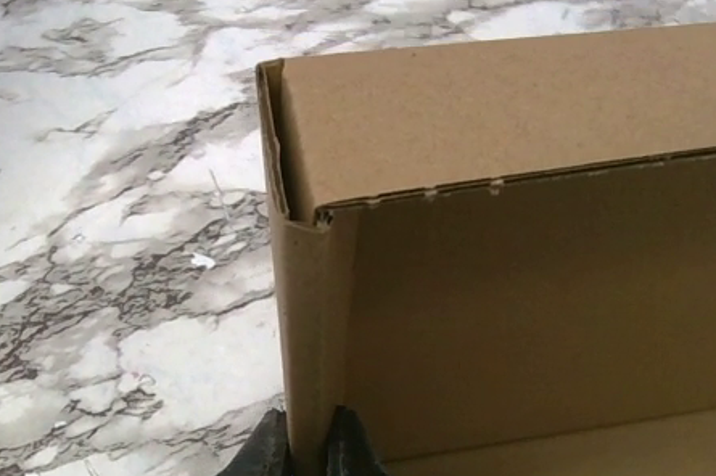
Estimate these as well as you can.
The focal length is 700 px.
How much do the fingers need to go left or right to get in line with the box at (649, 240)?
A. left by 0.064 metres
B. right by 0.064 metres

B

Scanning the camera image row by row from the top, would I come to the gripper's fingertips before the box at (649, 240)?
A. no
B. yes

A

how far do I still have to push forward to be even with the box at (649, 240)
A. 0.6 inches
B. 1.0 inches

A

